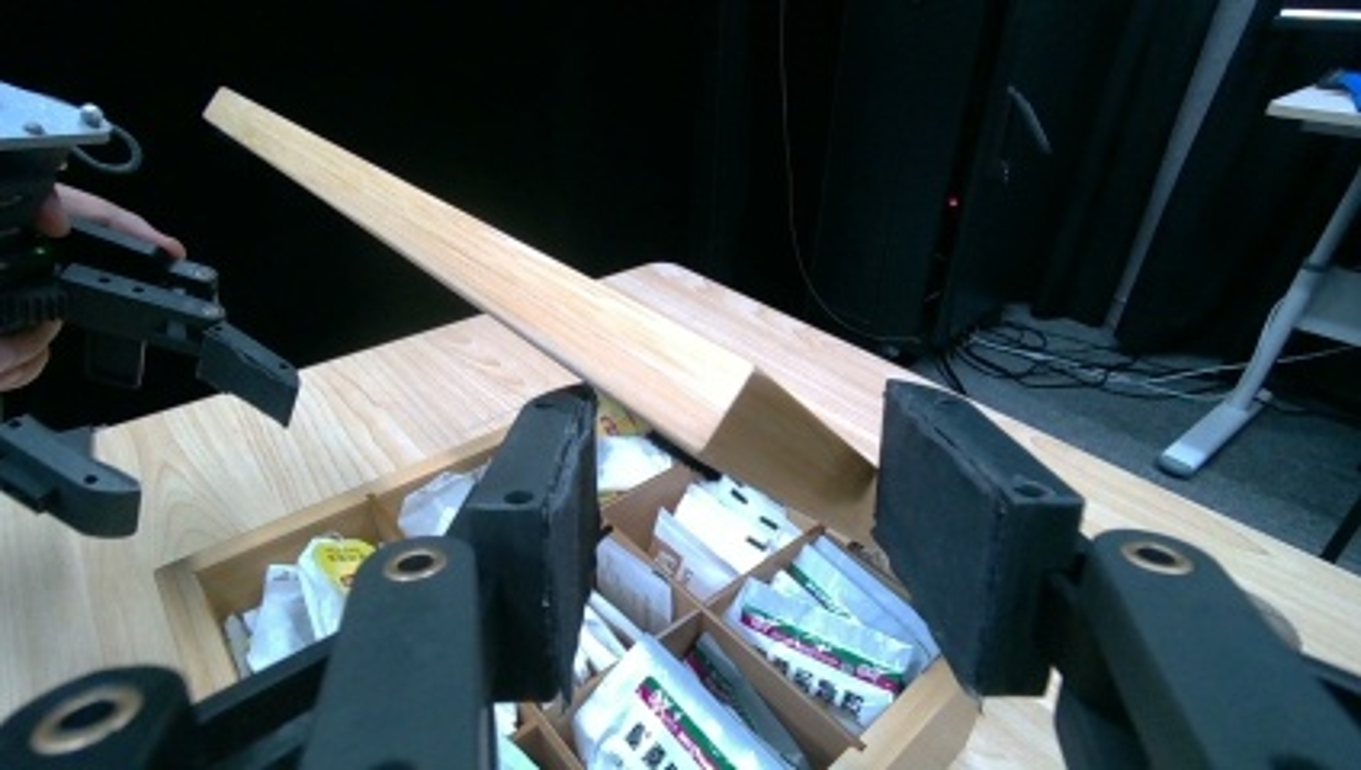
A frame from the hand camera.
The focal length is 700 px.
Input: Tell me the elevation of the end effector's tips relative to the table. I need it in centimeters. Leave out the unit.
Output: 21.4
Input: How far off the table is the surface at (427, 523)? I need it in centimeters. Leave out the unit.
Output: 6.3
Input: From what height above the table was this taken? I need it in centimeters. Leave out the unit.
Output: 27.8
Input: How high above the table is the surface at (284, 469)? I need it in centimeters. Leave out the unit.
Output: 0.0
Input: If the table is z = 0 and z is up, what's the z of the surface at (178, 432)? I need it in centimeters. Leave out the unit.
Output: 0.0
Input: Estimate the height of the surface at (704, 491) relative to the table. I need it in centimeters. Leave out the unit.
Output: 6.4
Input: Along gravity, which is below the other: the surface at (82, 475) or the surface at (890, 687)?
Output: surface at (890, 687)
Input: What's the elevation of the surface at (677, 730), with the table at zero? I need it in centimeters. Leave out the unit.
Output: 7.4
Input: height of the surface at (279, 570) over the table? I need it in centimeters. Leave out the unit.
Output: 6.8
